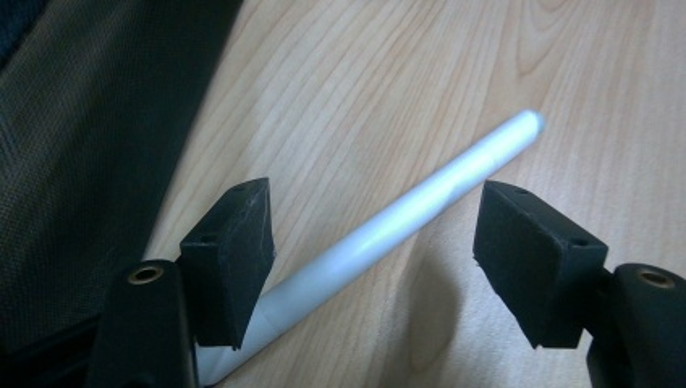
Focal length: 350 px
Which object, the white pen at [389, 235] or pixel [338, 25], has more distance to the camera? Format: JSON Answer: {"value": "pixel [338, 25]"}
Is the camera more than 10 cm away from pixel [471, 113]? Format: JSON Answer: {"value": true}
Guess how far pixel [351, 206] is from the lens. Use centimetres. Format: JSON Answer: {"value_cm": 12.6}
Which object lies further away from the lens, pixel [334, 296] or pixel [567, 311]? Format: JSON Answer: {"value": "pixel [334, 296]"}
Check which of pixel [70, 316] and pixel [172, 177] is farther from the camera. Format: JSON Answer: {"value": "pixel [172, 177]"}
Give an estimate of the distance between pixel [351, 206] and the white pen at [389, 235]. Use centimetres. Format: JSON Answer: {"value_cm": 1.8}
